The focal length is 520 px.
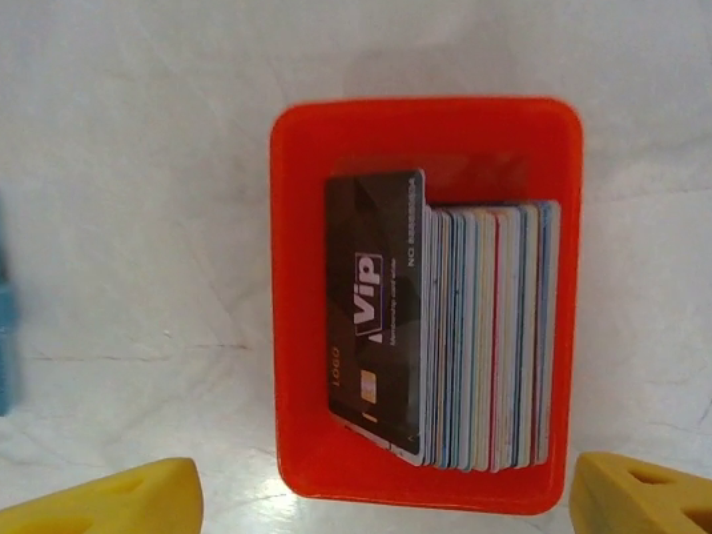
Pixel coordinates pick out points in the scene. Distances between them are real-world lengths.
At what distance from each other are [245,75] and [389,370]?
0.128 meters

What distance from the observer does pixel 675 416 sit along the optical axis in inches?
7.51

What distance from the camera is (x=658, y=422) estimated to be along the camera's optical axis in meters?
0.192

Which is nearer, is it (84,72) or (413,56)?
(413,56)

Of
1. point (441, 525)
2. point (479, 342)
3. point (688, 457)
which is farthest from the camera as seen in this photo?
point (441, 525)

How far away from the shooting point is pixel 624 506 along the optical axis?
71 millimetres

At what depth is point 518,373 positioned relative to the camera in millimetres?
161

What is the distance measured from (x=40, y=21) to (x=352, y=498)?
22.8 cm

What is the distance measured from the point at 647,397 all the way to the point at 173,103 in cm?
22.0

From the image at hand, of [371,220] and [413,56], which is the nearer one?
[371,220]

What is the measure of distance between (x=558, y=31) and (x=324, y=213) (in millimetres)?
106

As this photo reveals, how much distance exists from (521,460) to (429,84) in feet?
0.449

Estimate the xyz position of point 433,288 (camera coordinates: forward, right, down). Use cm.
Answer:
(16.2, 2.4, 0.7)

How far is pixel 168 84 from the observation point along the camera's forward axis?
21.7 centimetres

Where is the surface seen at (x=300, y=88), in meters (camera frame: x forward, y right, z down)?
(0.206, -0.021, -0.069)

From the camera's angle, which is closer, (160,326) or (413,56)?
(413,56)

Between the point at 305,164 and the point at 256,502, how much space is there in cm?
15.0

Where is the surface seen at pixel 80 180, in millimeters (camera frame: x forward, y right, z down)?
(229, -118, -37)

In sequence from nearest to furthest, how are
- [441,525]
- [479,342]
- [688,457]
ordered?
[479,342] < [688,457] < [441,525]

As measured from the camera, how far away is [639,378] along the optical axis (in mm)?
192

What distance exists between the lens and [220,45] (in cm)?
21.1

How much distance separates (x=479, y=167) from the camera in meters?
0.160

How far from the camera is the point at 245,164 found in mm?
214
